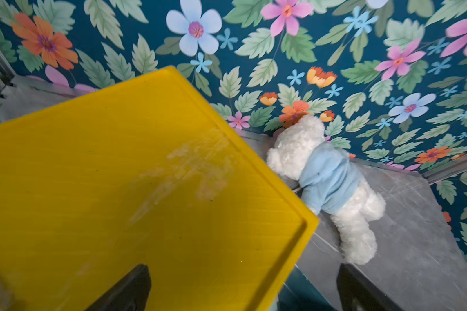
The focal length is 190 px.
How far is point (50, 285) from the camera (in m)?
0.100
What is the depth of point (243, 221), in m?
0.149
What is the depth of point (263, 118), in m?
0.476
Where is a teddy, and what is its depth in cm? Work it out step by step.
Position in the image: (304, 158)
Edges: (284, 130), (376, 242)
Size in pixels = sqrt((376 - 284)**2 + (242 - 130)**2) = 145 px
Real size ~ 29.2 cm
Depth = focal length * real size / size in pixels = 190 * 29.2 / 145 = 38.3 cm
